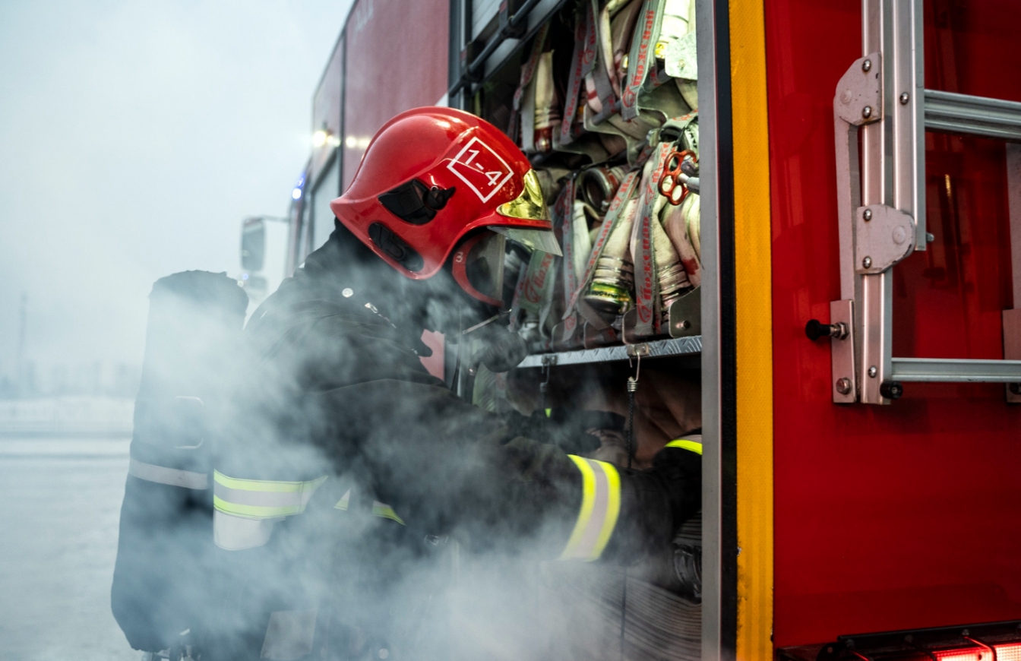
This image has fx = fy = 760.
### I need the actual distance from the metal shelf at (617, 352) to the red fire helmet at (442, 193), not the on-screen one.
approx. 38.5 centimeters

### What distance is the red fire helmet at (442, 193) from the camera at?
approx. 120.0 centimeters

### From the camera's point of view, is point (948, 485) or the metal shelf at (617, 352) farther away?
the metal shelf at (617, 352)

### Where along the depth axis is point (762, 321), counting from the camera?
approx. 78.8 centimeters

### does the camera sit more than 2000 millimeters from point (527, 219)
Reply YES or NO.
NO

